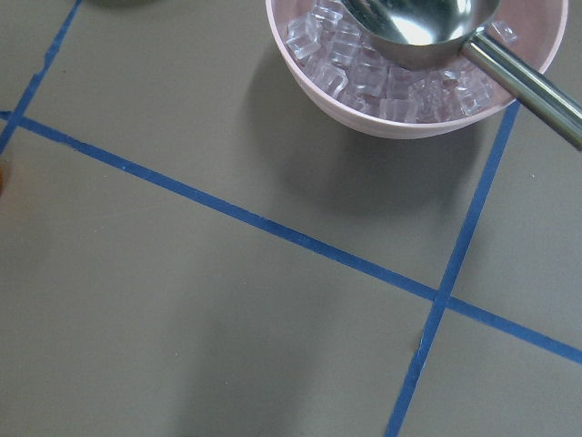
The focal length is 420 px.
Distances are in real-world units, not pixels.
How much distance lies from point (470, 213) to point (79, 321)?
331 mm

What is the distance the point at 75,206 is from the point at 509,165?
1.205 ft

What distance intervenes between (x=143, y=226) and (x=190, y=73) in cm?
14.1

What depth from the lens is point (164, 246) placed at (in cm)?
34.9

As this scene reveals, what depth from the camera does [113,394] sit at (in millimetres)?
331

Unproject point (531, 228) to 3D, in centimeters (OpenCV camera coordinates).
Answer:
(19.4, 0.9, 34.1)

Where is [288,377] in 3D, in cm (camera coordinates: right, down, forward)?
(-0.3, 12.5, 32.8)

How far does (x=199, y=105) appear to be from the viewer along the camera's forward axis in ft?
1.209

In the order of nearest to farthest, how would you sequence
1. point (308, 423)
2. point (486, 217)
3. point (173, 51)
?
point (308, 423) < point (486, 217) < point (173, 51)

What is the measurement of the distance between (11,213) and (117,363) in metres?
0.158

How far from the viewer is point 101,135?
367 mm

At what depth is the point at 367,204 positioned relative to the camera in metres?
0.349

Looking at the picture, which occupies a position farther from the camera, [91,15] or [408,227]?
[91,15]

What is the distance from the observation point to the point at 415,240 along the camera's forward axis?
1.123 feet

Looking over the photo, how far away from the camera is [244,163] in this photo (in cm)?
35.8

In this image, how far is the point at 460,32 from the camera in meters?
0.261

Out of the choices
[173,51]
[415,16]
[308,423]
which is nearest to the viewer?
[415,16]

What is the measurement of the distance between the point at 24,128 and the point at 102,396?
23.9 cm

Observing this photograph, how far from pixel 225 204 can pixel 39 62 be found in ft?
0.717

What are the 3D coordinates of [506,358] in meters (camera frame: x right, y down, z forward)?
(0.166, 0.109, 0.325)

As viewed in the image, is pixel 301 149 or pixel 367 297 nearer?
pixel 367 297

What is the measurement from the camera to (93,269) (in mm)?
348
